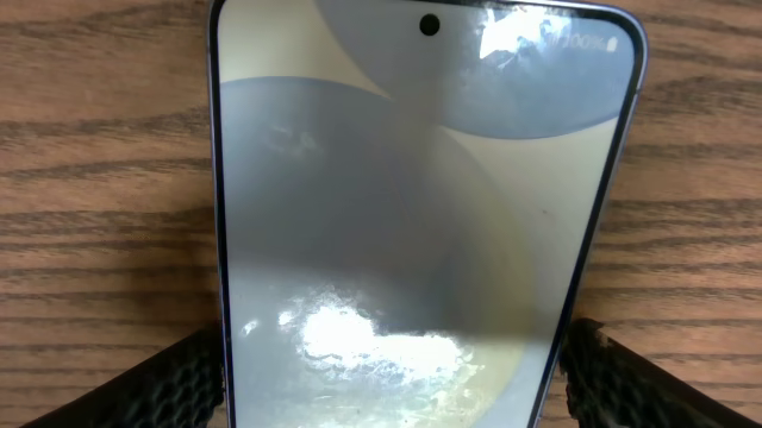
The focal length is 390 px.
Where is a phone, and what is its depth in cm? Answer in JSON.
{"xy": [422, 118], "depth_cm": 7.0}
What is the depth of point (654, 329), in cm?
9.4
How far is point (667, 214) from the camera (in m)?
0.08
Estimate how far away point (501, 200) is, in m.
0.08
